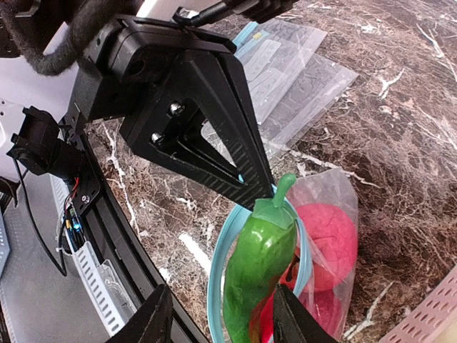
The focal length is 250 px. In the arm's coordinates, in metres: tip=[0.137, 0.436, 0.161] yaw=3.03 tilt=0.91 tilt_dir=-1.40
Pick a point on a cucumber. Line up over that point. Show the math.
Cucumber: pixel (257, 266)
Spot straight below the gripper: (234, 293)
Offset right in the picture ≈ 0.014 m
Offset up in the picture ≈ 0.013 m
Picture right, in the arm's axes = (cos(yaw), sin(yaw)) = (cos(3.03), sin(3.03)) = (-0.994, 0.111)
Picture up, in the arm's axes = (-sin(yaw), cos(yaw)) = (-0.111, -0.994)
Move = offset right · picture right + offset up · picture up = 0.014 · (-0.994, 0.111) + 0.013 · (-0.111, -0.994) = (-0.015, -0.011) m
Goal = tip + move = (0.137, 0.436) + (-0.015, -0.011) = (0.122, 0.425) m
Length of the move = √((-0.015)² + (-0.011)²) = 0.019 m
Lined up to begin with (within 0.02 m)? 0.019 < 0.02, so yes
